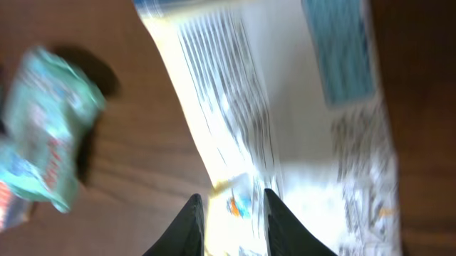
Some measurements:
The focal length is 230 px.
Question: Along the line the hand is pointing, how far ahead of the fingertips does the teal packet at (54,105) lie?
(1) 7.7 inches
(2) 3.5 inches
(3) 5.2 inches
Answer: (2)

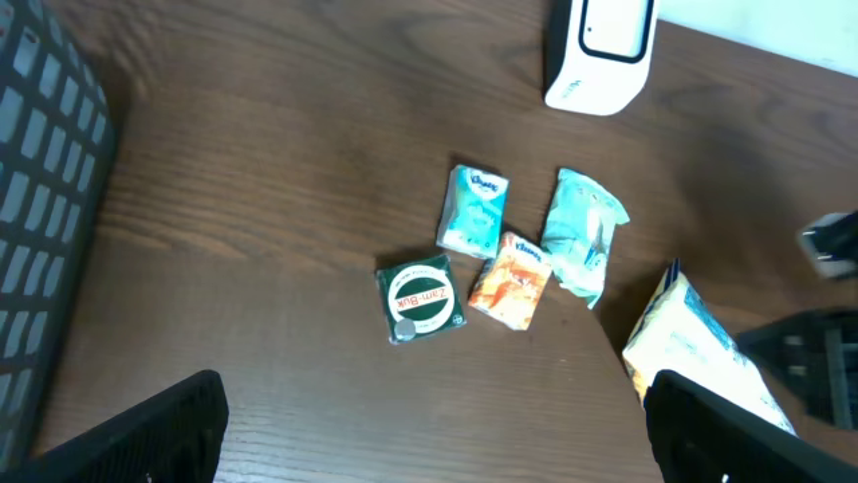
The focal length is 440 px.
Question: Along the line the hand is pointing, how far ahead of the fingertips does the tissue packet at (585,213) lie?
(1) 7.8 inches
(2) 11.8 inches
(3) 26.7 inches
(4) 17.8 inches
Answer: (2)

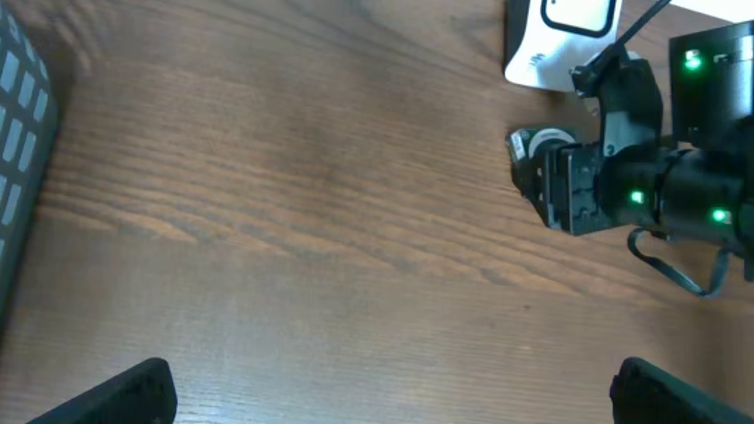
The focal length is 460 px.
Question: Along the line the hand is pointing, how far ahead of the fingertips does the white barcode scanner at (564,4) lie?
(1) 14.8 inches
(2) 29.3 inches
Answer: (1)

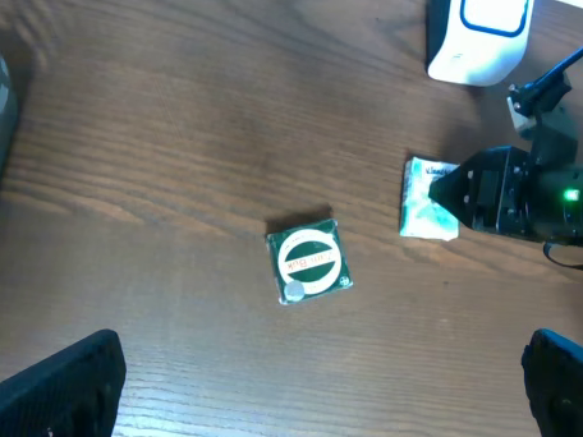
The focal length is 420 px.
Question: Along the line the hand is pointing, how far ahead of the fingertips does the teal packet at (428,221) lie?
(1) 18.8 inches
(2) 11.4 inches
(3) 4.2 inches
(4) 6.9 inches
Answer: (2)

